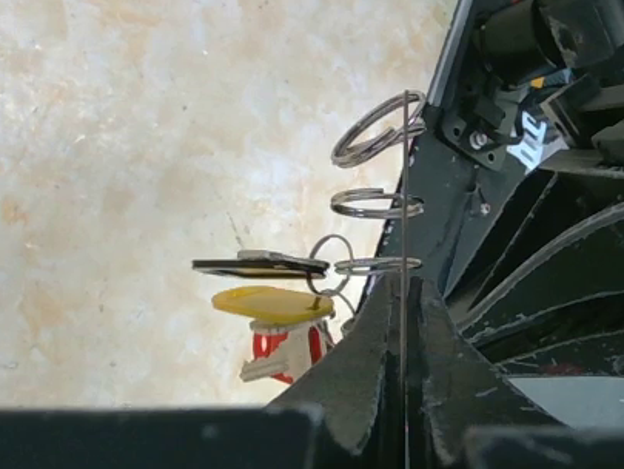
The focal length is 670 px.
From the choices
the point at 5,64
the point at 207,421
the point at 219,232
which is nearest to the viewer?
the point at 207,421

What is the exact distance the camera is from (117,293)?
0.364m

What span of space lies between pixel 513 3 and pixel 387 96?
0.521ft

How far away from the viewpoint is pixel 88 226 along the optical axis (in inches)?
14.11

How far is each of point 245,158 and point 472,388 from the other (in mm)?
337

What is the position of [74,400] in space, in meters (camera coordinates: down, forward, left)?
(0.081, 0.351, 0.115)

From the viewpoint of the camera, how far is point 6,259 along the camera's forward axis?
1.108 feet

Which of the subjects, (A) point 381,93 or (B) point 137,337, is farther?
(A) point 381,93

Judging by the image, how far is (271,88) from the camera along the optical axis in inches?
16.56

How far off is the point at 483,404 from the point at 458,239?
0.425 metres

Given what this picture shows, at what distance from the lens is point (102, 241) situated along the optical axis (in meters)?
0.362

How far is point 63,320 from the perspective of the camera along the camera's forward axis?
350 millimetres

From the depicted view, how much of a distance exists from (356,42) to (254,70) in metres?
0.086

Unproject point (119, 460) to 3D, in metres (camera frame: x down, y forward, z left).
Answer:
(0.011, 0.035, 0.009)

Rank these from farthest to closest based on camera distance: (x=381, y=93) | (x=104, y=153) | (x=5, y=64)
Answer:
(x=381, y=93) → (x=104, y=153) → (x=5, y=64)

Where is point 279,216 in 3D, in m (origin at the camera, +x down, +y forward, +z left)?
(-0.011, 0.418, 0.019)

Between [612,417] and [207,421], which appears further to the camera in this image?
[612,417]

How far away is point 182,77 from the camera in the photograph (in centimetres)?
39.0

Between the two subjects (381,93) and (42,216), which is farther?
(381,93)

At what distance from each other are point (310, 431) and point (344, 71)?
0.433m

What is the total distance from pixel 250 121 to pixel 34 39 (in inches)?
4.80

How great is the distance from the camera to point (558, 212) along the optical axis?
0.183 meters

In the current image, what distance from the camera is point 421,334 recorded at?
105 millimetres
